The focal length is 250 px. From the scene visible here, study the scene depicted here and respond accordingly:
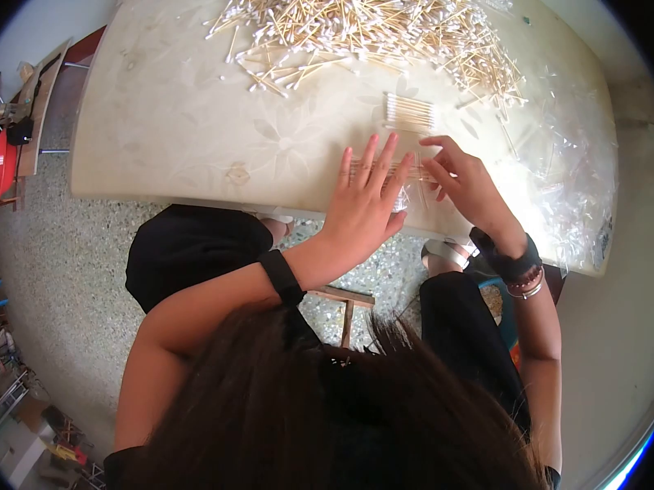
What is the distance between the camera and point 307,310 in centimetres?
78.7

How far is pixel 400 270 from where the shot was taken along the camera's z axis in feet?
2.504

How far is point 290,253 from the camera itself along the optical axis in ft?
0.787

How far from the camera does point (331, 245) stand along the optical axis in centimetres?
24.9

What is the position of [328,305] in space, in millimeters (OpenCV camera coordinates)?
(7, 196, 793)

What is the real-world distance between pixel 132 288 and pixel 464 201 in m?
0.389

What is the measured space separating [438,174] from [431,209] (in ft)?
0.206

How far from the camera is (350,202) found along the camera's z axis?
272mm

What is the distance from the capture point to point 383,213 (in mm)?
277

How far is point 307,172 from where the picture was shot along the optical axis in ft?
0.994

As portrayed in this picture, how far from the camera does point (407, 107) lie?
0.283m

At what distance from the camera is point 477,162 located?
234mm

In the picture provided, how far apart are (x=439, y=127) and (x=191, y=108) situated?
0.341m

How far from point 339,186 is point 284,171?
74mm

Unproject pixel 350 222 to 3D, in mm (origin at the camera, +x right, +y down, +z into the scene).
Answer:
(24, -23, 260)

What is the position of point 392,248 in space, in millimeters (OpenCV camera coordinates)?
(200, 9, 750)
